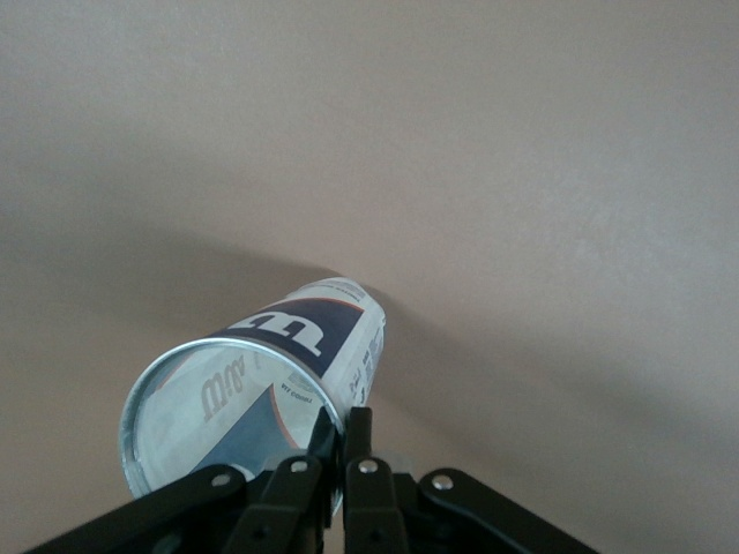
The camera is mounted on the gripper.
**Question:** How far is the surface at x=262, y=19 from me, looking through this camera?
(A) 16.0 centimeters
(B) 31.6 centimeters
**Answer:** B

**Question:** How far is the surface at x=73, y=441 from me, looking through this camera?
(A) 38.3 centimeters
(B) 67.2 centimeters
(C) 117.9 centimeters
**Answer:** A

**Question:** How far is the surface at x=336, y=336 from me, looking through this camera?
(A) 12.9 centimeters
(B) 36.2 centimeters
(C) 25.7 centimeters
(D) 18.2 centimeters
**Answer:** D

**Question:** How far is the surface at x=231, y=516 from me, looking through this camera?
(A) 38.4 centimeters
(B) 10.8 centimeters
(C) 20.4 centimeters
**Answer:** B

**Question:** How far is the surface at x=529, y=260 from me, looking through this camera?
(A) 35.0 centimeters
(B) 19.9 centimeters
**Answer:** A

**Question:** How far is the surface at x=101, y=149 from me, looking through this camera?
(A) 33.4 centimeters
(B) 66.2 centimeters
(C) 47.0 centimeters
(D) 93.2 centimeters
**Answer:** A

